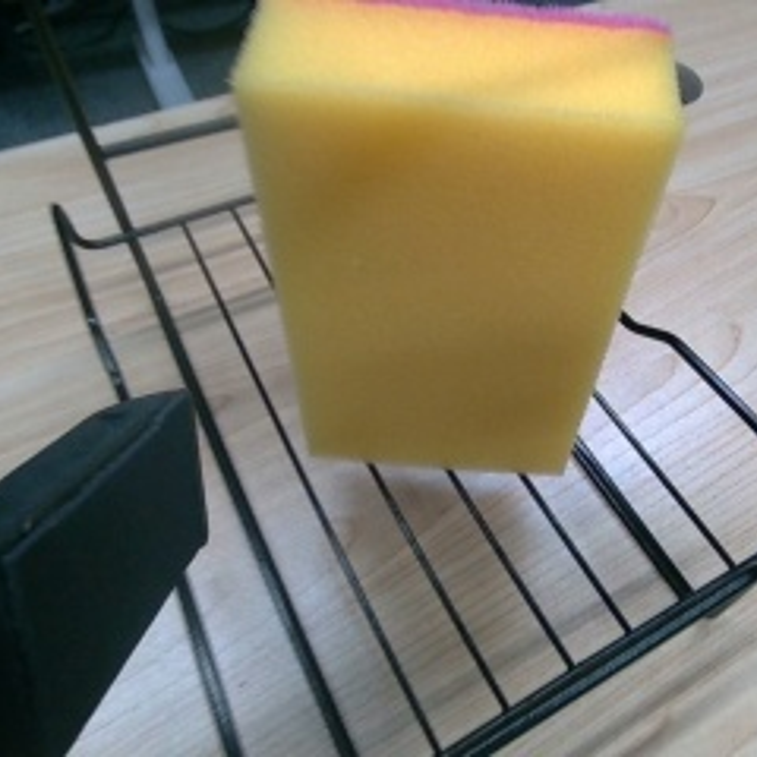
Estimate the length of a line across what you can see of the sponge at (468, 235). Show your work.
True size ≈ 6.6 cm
Edge pixels: (265, 226), (640, 243)
Size in pixels = √((640 - 265)² + (243 - 226)²) = 375 px
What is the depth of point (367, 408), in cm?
16.1
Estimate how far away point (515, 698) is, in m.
0.186
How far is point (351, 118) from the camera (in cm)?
10.4
